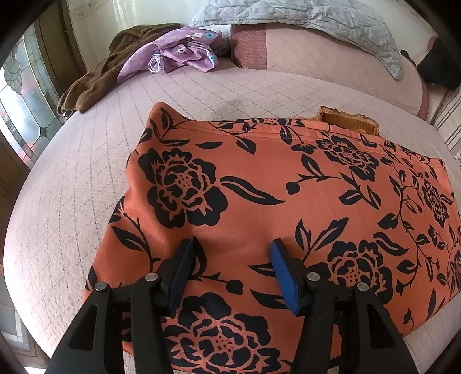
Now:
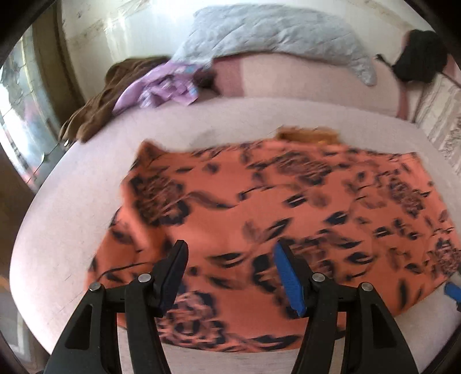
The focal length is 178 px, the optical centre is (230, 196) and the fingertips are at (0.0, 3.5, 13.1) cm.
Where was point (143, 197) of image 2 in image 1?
[159, 181]
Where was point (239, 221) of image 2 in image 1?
[289, 220]
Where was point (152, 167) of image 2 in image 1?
[169, 138]
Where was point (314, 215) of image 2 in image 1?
[370, 215]
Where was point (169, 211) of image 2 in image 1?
[198, 203]
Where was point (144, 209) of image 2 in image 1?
[162, 198]
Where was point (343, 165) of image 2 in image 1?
[386, 160]
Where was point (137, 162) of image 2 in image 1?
[148, 131]
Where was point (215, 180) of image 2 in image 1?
[253, 164]
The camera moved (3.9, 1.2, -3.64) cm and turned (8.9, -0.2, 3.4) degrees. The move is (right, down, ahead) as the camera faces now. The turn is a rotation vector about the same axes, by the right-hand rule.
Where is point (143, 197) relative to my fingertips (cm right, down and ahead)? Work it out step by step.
In image 1: (159, 181)
Lens distortion: too large to triangulate
Depth ≈ 16.4 cm
Right of the camera ≈ -8.7 cm
Down from the camera ≈ 0.1 cm
Offset = (right, down, depth) - fingertips = (-8.7, 0.1, 16.4) - (0.0, 3.5, 13.1) = (-8.7, -3.4, 3.3) cm
Between the fingers? no
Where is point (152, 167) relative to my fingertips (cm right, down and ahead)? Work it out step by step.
In image 1: (169, 138)
Lens distortion: too large to triangulate
Depth ≈ 19.8 cm
Right of the camera ≈ -9.3 cm
Down from the camera ≈ -3.6 cm
Offset = (right, down, depth) - fingertips = (-9.3, -3.6, 19.8) - (0.0, 3.5, 13.1) = (-9.3, -7.1, 6.7) cm
Between the fingers? no
